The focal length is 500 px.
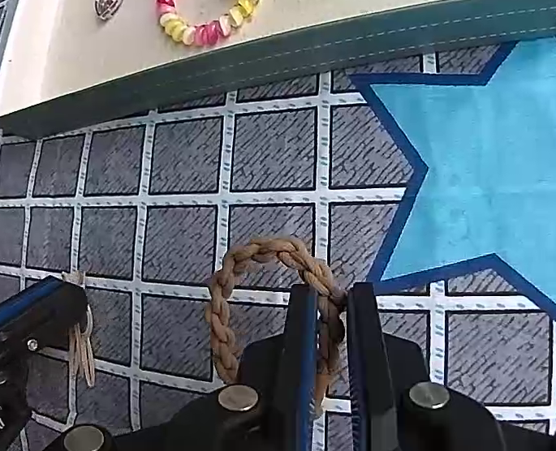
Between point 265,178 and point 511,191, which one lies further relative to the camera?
point 265,178

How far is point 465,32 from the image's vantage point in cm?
16.0

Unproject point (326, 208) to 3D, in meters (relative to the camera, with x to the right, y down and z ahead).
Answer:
(0.018, -0.007, 0.188)

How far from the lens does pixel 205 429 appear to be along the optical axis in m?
0.076

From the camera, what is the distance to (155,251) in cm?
21.7

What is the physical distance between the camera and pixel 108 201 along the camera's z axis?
0.763ft

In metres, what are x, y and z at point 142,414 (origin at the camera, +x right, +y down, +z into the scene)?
(-0.062, 0.086, 0.209)

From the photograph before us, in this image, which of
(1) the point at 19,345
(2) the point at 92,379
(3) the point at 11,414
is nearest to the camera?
(3) the point at 11,414

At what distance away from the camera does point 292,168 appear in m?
0.196

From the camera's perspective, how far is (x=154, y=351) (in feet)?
0.690

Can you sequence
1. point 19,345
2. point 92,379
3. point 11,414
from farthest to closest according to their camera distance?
point 92,379
point 19,345
point 11,414

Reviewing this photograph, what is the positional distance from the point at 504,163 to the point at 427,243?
0.040m

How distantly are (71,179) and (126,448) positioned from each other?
0.198m

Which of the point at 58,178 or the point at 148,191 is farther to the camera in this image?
the point at 58,178

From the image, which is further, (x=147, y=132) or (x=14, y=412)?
(x=147, y=132)

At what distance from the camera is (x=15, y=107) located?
0.253 metres

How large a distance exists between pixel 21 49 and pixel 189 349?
201mm

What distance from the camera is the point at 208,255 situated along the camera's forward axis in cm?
20.6

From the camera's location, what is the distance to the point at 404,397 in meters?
0.080

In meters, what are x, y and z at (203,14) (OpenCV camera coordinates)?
(-0.037, -0.100, 0.222)

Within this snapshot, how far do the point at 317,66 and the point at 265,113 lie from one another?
0.100 ft

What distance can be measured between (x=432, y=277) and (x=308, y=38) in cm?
9.5

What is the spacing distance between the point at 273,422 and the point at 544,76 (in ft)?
0.506
